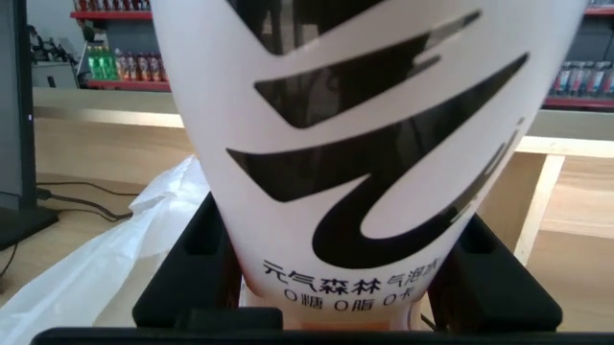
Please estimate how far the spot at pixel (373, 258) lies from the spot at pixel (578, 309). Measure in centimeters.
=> approximately 36.7 cm
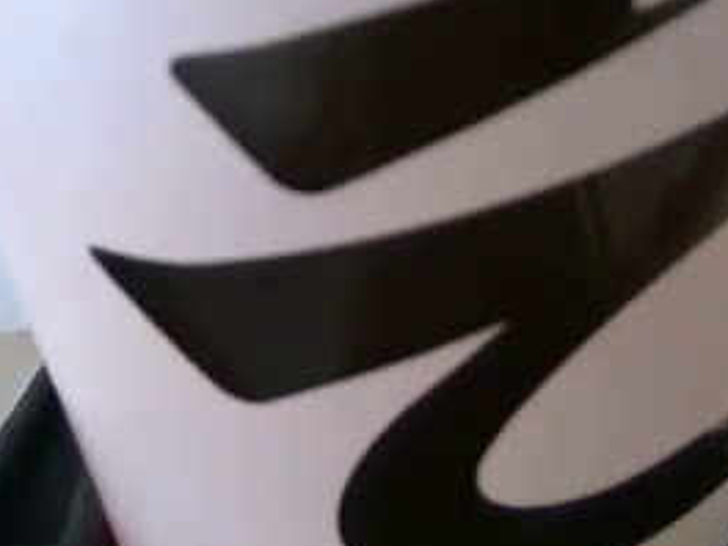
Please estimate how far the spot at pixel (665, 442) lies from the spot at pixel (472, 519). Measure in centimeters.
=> approximately 1.4 cm
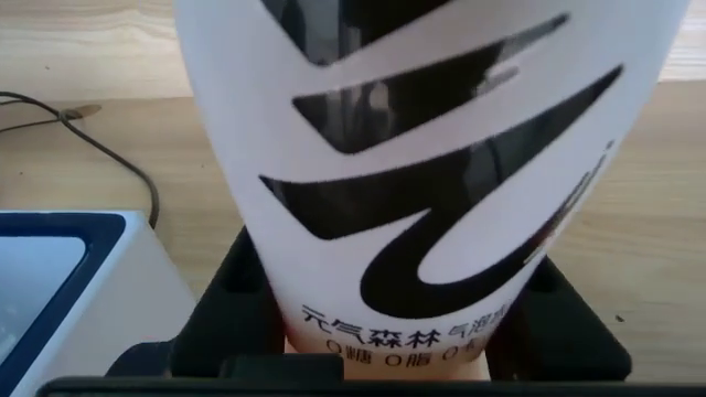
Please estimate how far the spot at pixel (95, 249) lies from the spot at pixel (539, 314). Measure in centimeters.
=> approximately 14.4 cm
